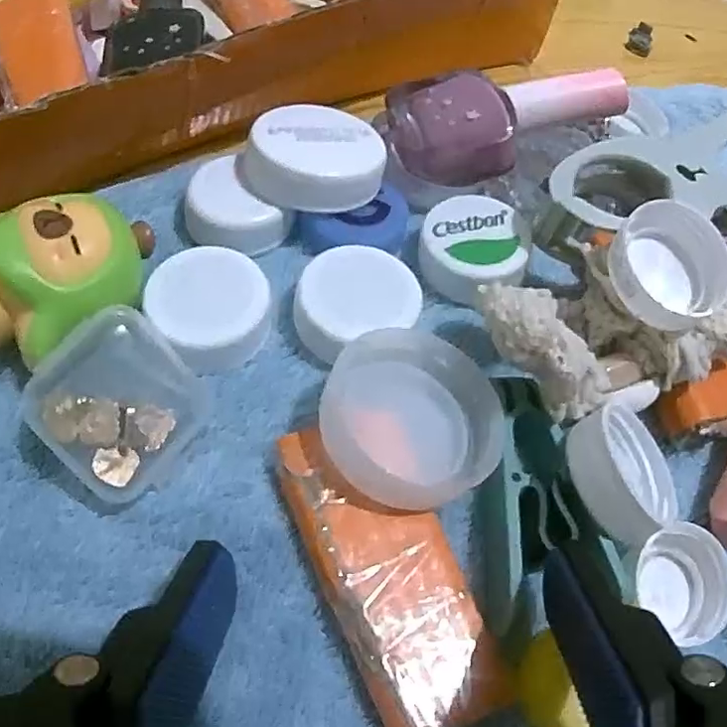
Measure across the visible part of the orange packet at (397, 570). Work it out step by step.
Real size ≈ 2.7 cm
Edge pixels: (328, 603), (450, 547)
Size in pixels = sqrt((450 - 328)^2 + (603 - 547)^2) = 134 px
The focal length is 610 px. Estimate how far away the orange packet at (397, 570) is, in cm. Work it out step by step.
Distance = focal length * real size / size in pixels = 610 * 2.7 / 134 = 12.3 cm
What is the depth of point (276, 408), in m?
0.139
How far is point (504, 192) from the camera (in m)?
0.171
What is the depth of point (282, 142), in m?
0.149
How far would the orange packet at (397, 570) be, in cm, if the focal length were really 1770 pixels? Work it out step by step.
Distance = focal length * real size / size in pixels = 1770 * 2.7 / 134 = 35.7 cm
